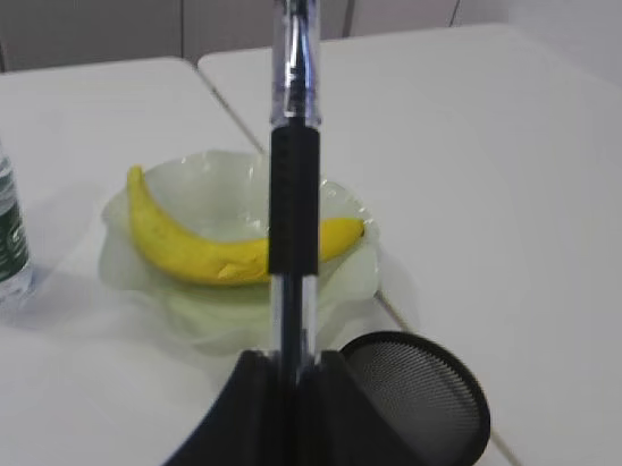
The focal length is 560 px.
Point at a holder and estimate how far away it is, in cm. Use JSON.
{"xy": [421, 398], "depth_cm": 33.2}
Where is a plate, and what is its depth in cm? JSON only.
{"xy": [350, 284], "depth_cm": 43.7}
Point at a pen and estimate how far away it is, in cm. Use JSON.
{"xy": [295, 169], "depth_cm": 10.9}
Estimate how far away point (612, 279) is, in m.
0.540
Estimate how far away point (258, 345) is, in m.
0.428
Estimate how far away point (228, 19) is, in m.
1.403
